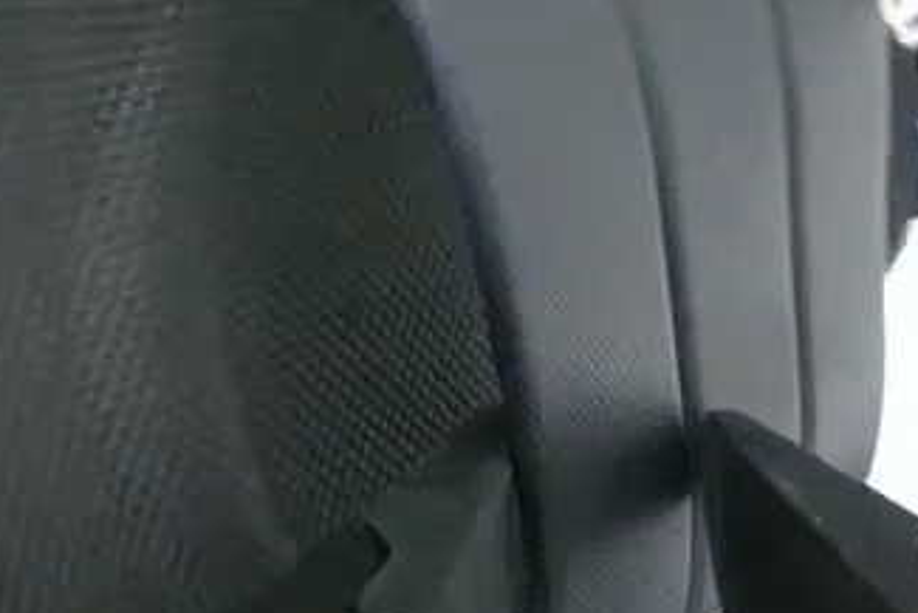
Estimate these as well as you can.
Q1. How far would my fingertips travel in a straight line to get to the dark sandal @ column 552, row 196? Give it in mm. Digits only.
A1. 31

